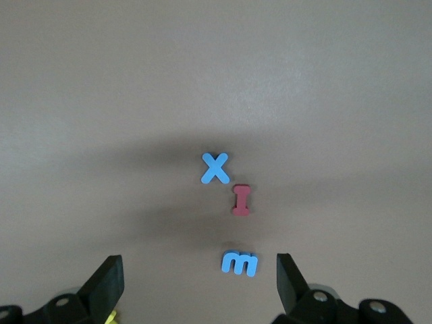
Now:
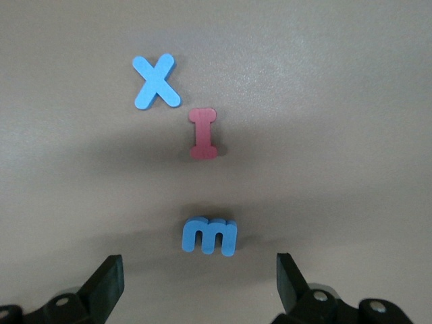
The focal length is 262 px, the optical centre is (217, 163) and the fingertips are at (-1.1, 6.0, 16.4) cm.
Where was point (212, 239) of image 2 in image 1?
[241, 265]
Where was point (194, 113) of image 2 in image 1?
[237, 188]
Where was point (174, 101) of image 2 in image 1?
[225, 180]
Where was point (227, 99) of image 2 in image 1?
[258, 180]
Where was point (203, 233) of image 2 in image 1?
[236, 261]
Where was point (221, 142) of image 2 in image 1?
[252, 205]
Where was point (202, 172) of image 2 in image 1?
[238, 222]
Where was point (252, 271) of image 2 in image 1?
[265, 287]
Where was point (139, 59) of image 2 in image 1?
[206, 155]
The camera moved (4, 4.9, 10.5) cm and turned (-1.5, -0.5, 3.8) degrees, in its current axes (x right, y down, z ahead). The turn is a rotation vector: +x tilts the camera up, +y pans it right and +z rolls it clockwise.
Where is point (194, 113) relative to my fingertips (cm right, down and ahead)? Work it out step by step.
Same point in image 1: (237, 188)
Lens distortion: small
With the camera's turn undone = (237, 188) rotated by (1.5, 0.5, -3.8) degrees = (241, 180)
Shift in y = 180 − 113 = 67 px
Pixels from centre = 180 − 163 = 17 px
Depth = (focal length × move down − pixels from centre × move ahead) / shift = (262 × 4.9 − 17 × 10.5) / 67 = (1283.8 − 178.5) / 67 = 1105.3 / 67 = 16.5 cm
Right of the camera = (x − centre x) × depth / focal length = (194 − 217) × 16.5 / 262 = -1.4 cm
Down from the camera = (y − centre y) × depth / focal length = (113 − 163) × 16.5 / 262 = -3.1 cm
From the fingertips = (right, down, depth) − fingertips = (-1.4, -3.1, 16.5) − (-1.1, 6.0, 16.4) = (-0.3, -9.1, 0.1) cm
Would the fingertips close on that exact spot? no
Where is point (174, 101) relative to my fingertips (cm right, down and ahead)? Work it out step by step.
Same point in image 1: (225, 180)
Lens distortion: small
With the camera's turn undone = (225, 180) rotated by (1.5, 0.5, -3.8) degrees = (228, 172)
Shift in y = 172 − 101 = 71 px
Pixels from centre = 172 − 163 = 9 px
Depth = (focal length × move down − pixels from centre × move ahead) / shift = (262 × 4.9 − 9 × 10.5) / 71 = (1283.8 − 94.5) / 71 = 1189.3 / 71 = 16.8 cm
Right of the camera = (x − centre x) × depth / focal length = (174 − 217) × 16.8 / 262 = -2.8 cm
Down from the camera = (y − centre y) × depth / focal length = (101 − 163) × 16.8 / 262 = -4.0 cm
From the fingertips = (right, down, depth) − fingertips = (-2.8, -4.0, 16.8) − (-1.1, 6.0, 16.4) = (-1.7, -10.0, 0.4) cm
Would the fingertips close on that exact spot? no
